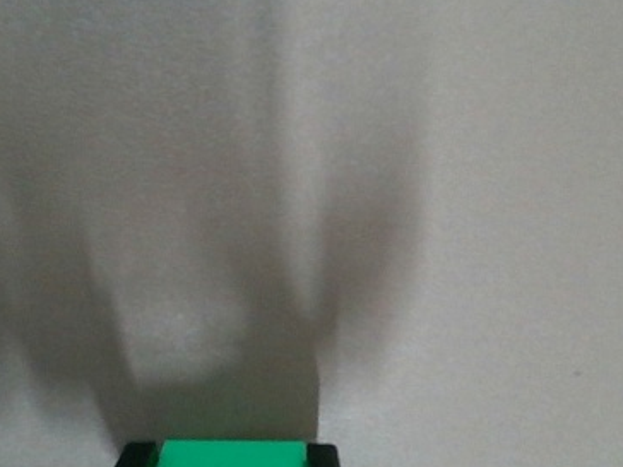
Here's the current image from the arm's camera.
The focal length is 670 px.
The camera is separated from the spot at <363, 218> by 17 cm.
The camera is separated from the spot at <153, 418> by 17 cm.
The camera is separated from the spot at <606, 127> by 17 cm.
The camera is separated from the spot at <329, 41> by 16 cm.
The camera is separated from the spot at <504, 202> by 17 cm.
